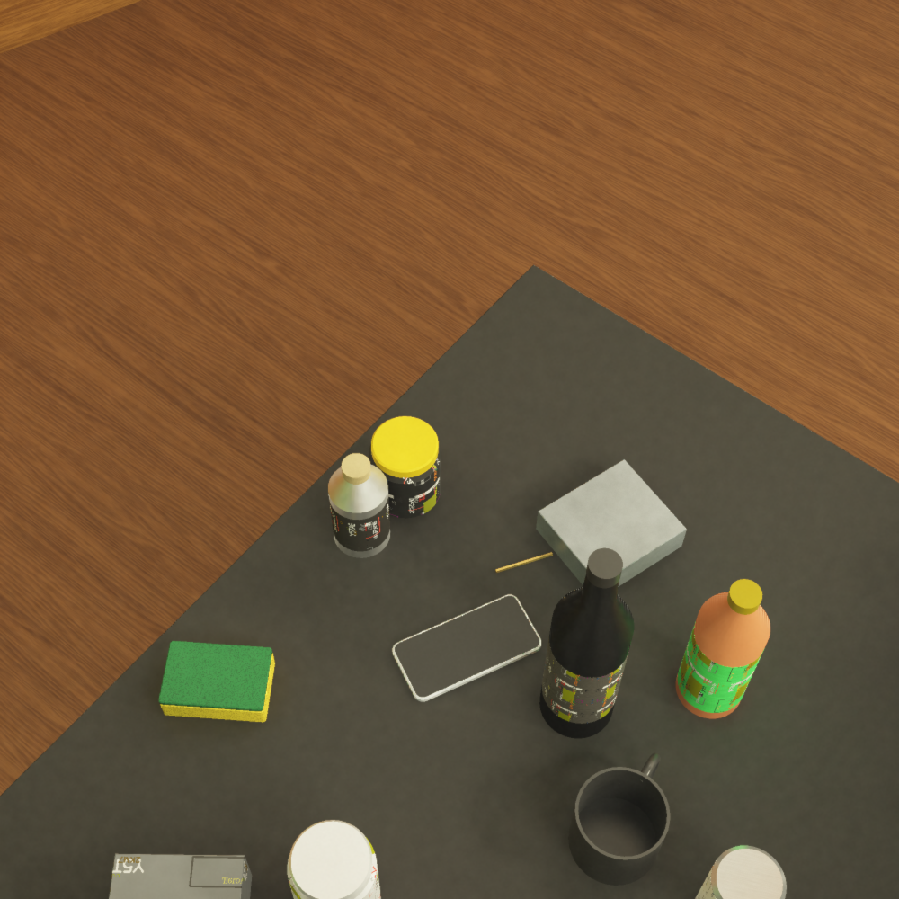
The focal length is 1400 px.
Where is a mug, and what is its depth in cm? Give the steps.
Pixel: (619, 823)
Edges: (608, 767), (629, 883)
Span in the image = √((629 − 608)² + (883 − 767)²) = 118 px
Real span ≈ 11.0 cm
Depth = focal length × real span ÷ span in the image = 1400 × 11.0 ÷ 118 = 130.5 cm
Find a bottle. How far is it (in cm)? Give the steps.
Pixel: (587, 651)
Edges: (550, 633), (627, 652)
Span in the image = √((627 − 550)² + (652 − 633)²) = 79 px
Real span ≈ 7.2 cm
Depth = focal length × real span ÷ span in the image = 1400 × 7.2 ÷ 79 = 127.6 cm
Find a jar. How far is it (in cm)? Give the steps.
Pixel: (408, 465)
Edges: (392, 418), (426, 511)
Span in the image = √((426 − 392)² + (511 − 418)²) = 99 px
Real span ≈ 11.3 cm
Depth = focal length × real span ÷ span in the image = 1400 × 11.3 ÷ 99 = 159.8 cm
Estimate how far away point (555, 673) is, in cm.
133.7
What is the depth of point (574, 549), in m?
1.505
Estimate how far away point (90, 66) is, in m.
3.222
